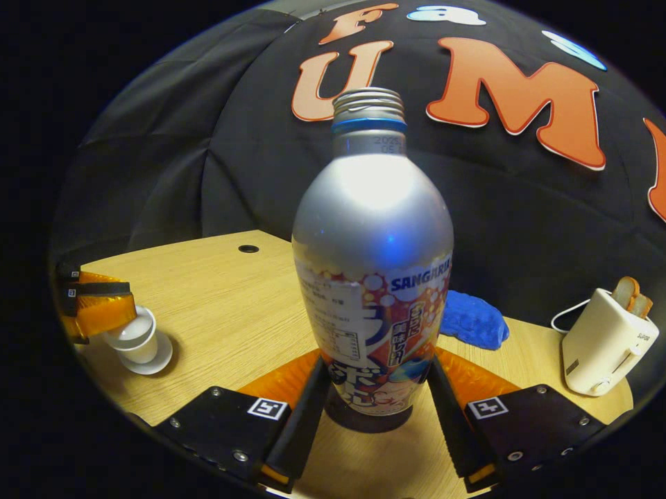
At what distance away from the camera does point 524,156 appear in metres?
0.257

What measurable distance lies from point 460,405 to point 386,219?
9.0cm

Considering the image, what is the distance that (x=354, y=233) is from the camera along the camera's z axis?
0.066 m

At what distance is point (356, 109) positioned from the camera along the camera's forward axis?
0.072 metres

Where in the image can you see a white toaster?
(607, 341)

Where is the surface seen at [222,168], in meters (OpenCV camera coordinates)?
(-0.350, -0.289, 0.608)

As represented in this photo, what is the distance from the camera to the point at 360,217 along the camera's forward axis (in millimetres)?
66

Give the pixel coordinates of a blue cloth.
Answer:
[473, 319]

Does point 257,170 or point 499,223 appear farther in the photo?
point 257,170

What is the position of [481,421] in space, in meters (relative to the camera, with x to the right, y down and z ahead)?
(0.049, 0.068, 0.044)

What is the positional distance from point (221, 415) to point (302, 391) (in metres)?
0.044

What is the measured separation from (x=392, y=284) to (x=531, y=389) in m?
0.085

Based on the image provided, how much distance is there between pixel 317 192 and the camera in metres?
0.077

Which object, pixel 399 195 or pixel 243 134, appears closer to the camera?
pixel 399 195

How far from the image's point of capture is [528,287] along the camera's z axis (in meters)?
0.318

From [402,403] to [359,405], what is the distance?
27 mm

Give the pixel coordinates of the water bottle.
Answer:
[372, 267]

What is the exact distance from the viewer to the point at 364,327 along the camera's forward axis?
77mm

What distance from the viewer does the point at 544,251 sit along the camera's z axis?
0.282 metres

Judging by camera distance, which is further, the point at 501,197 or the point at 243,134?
the point at 243,134

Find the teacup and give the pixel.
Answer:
[137,337]
